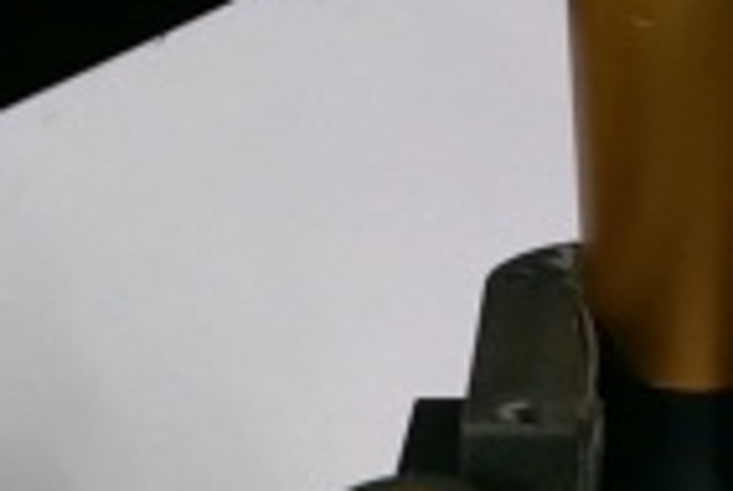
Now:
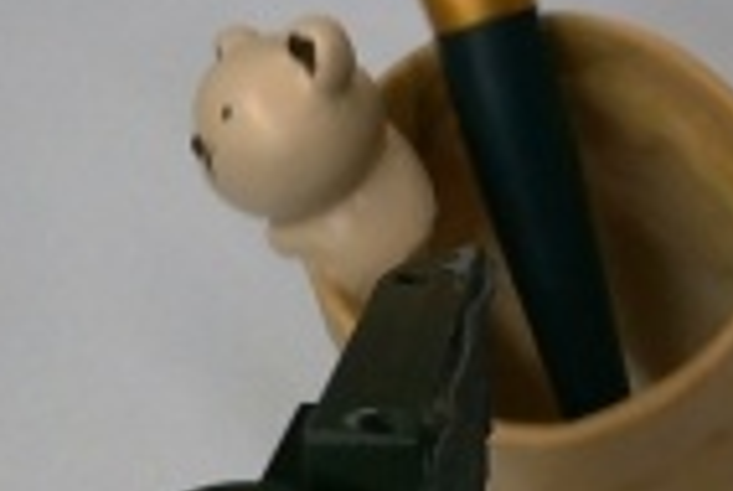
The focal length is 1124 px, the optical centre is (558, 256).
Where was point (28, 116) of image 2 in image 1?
[354, 291]
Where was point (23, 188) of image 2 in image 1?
[348, 362]
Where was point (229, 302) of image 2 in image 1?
out of view
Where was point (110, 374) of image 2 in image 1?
out of view
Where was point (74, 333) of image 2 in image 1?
out of view
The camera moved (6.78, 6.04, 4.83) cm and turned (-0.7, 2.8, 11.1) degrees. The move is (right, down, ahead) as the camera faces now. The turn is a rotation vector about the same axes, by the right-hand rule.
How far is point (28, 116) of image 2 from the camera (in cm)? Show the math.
In image 1: (354, 291)
Lens distortion: small
With the camera's turn undone = (354, 291) rotated by (0.7, -2.8, -11.1) degrees = (307, 322)
Disparity in x = 307 - 28 = 279 px
Pixels from centre = 307 - 558 = -251 px
Depth = (focal length * move right - pixels from centre * move ahead) / disparity = (1124 * 6.78 - (-251) * 4.83) / 279 = (7620.72 - (-1212.33)) / 279 = 8833.05 / 279 = 31.7 cm
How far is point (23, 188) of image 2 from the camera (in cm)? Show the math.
In image 1: (348, 362)
Lens distortion: small
With the camera's turn undone = (348, 362) rotated by (0.7, -2.8, -11.1) degrees = (315, 393)
Disparity in x = 315 - 23 = 292 px
Pixels from centre = 315 - 558 = -243 px
Depth = (focal length * move right - pixels from centre * move ahead) / disparity = (1124 * 6.78 - (-243) * 4.83) / 292 = (7620.72 - (-1173.69)) / 292 = 8794.41 / 292 = 30.1 cm
